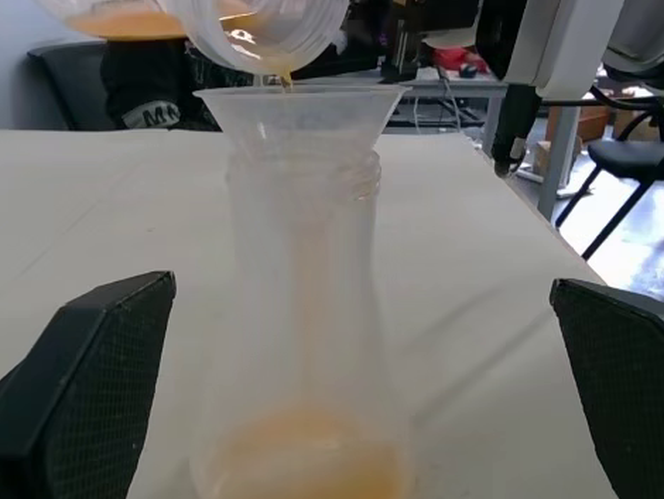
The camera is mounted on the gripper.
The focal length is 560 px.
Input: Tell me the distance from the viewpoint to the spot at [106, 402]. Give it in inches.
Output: ~2.8 in
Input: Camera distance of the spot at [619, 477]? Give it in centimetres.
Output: ~8.2 cm
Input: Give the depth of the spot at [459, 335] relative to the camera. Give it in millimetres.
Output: ~312 mm
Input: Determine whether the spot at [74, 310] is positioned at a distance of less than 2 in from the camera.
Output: No
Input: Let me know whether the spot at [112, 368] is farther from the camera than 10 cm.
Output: No
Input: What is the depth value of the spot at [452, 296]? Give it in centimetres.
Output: ~35.2 cm
